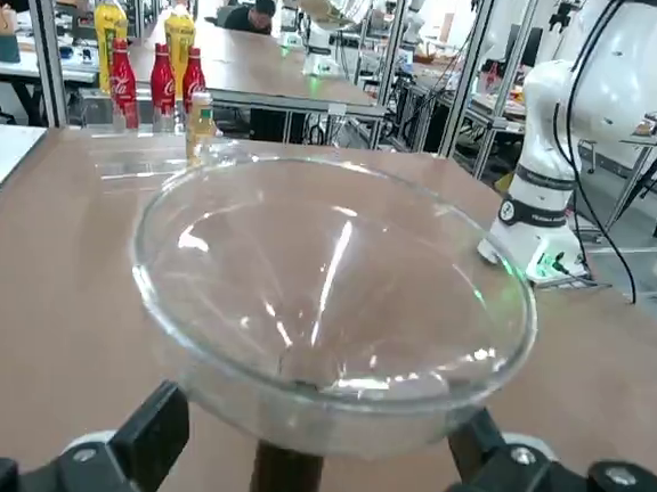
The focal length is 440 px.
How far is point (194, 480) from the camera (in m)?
0.42
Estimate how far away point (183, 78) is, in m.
1.00
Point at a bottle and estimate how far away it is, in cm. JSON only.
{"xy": [110, 18], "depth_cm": 88.5}
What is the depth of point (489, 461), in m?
0.10
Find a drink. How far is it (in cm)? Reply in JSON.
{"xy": [122, 75], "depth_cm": 90.6}
